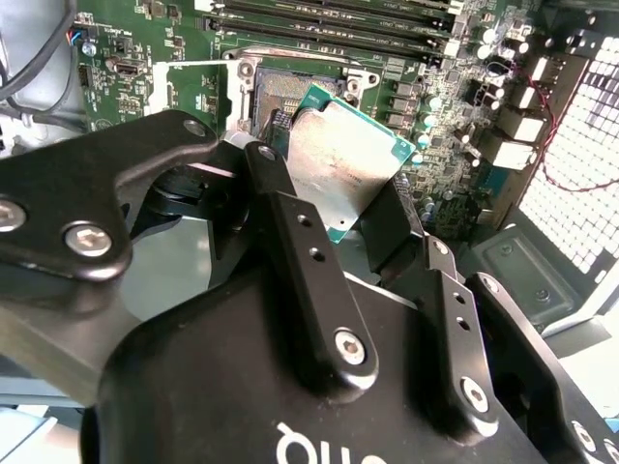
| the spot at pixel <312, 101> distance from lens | 13.6 cm |
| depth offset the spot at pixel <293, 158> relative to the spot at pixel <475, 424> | 7.9 cm |
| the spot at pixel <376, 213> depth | 15.5 cm |
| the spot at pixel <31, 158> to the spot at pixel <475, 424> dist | 9.4 cm |
